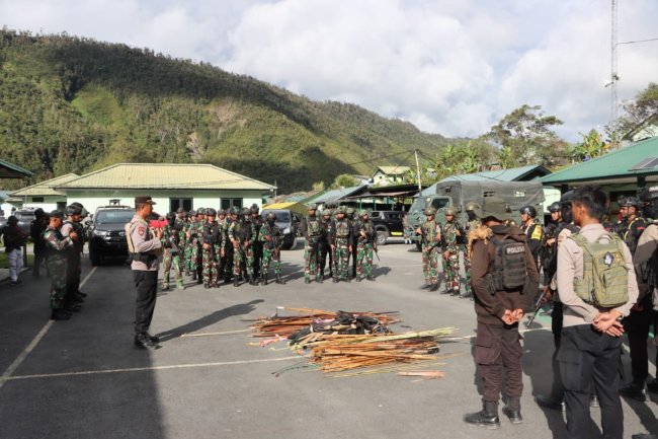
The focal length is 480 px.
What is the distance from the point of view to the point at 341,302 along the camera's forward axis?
377 inches

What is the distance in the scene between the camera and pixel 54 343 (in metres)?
6.62

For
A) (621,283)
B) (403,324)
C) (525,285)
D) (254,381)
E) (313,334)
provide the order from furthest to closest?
(403,324), (313,334), (254,381), (525,285), (621,283)

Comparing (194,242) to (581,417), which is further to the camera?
(194,242)

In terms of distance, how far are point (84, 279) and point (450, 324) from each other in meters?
9.85

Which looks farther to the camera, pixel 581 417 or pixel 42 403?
pixel 42 403

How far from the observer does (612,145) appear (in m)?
42.8

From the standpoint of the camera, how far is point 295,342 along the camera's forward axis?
6395mm

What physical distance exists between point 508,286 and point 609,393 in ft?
3.24

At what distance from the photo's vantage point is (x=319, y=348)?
5.83 meters

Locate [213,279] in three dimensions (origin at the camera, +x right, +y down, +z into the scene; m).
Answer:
(-2.78, 1.43, 11.60)

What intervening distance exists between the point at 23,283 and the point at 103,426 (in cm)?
1003

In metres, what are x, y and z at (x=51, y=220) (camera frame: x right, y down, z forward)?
(-4.67, 0.02, 8.12)

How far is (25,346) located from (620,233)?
7.88 m

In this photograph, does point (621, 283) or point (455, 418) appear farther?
point (455, 418)

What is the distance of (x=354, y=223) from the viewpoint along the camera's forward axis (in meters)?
12.9

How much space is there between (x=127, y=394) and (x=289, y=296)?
18.6 feet

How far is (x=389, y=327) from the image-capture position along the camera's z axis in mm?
7160

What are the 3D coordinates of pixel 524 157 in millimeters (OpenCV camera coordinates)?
(20833, -6568, 51375)

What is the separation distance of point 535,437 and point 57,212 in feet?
25.7

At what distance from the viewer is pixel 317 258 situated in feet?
41.5

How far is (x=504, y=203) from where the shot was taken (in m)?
3.99

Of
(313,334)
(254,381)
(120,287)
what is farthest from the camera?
(120,287)
